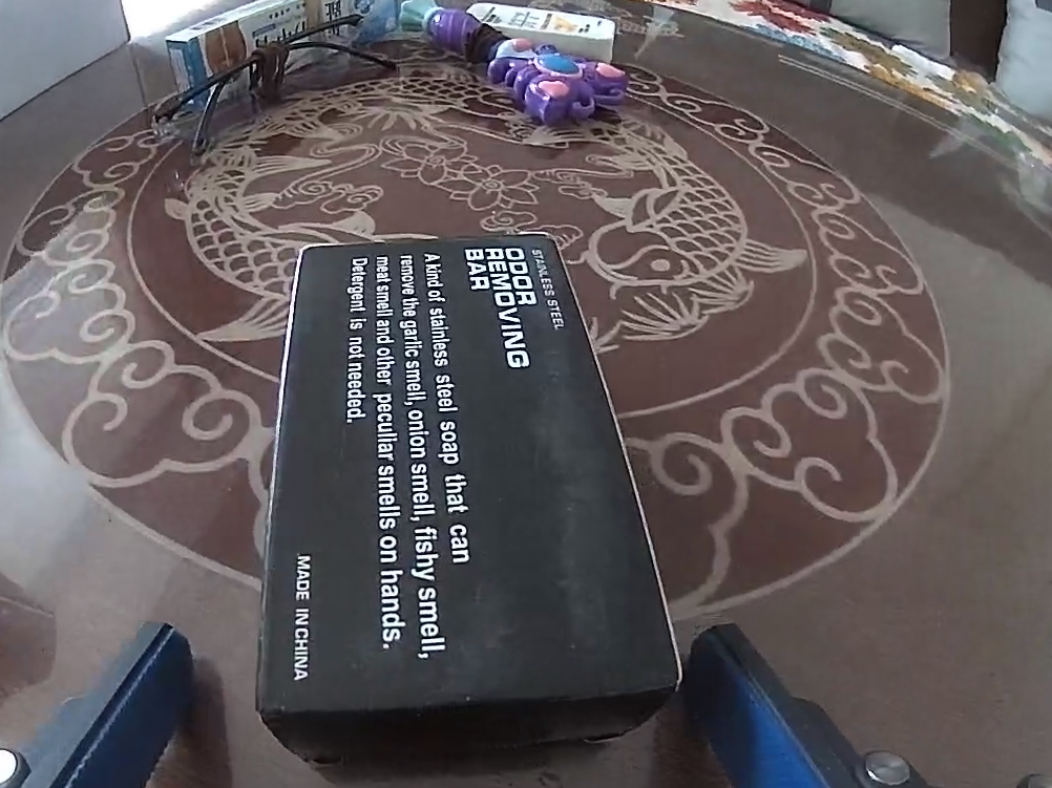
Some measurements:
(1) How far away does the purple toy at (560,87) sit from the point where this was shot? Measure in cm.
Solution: approx. 23.3 cm
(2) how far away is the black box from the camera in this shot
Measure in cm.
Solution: approx. 9.4 cm
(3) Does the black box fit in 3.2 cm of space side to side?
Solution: no
